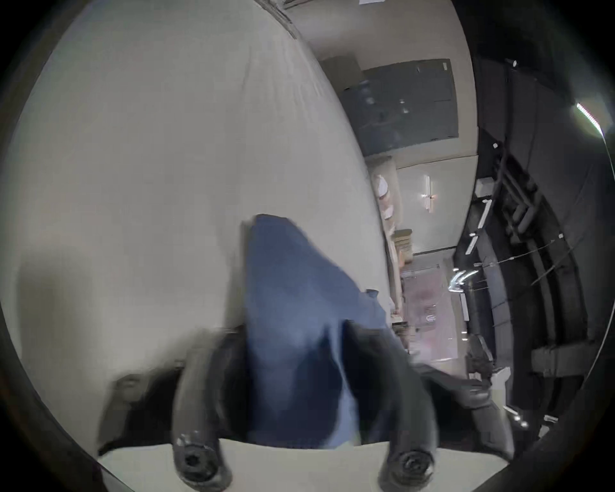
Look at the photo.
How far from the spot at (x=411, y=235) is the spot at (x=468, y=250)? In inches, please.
approx. 80.3 in

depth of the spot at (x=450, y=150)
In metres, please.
approx. 2.337 m

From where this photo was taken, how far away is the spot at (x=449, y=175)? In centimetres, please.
approx. 276.9 cm

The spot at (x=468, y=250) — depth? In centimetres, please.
approx. 410.0 cm

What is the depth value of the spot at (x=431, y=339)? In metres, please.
approx. 5.210 m

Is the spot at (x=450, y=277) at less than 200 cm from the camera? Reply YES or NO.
NO

